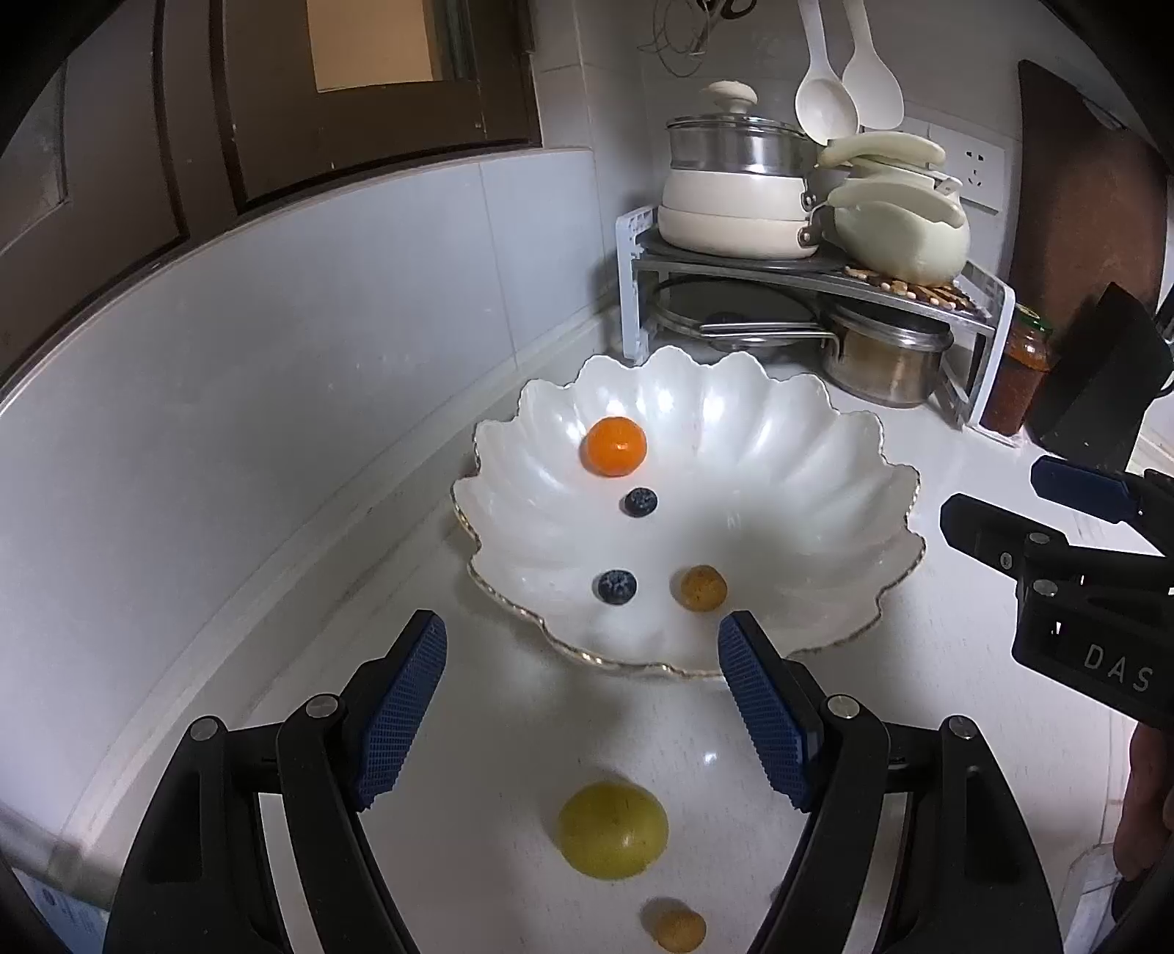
Q: Perspective aside, which is smaller, the white scalloped bowl at [776, 488] or the orange fruit at [613, 445]?
A: The orange fruit.
Q: Is the orange fruit at [613, 445] a place that the yellow-green fruit at [613, 829] reaches by moving closer to the camera or farther from the camera?
A: Farther.
Q: How should the orange fruit at [613, 445] be displaced, using the camera's left/right, up/down and forward/back directions, so that it sits where the white scalloped bowl at [776, 488] is?
A: 12.1 cm right, 3.0 cm down and 0.8 cm back.
Q: As seen in the frame, should the yellow-green fruit at [613, 829] be carried up or down to reach the white scalloped bowl at [776, 488]?
A: Up.
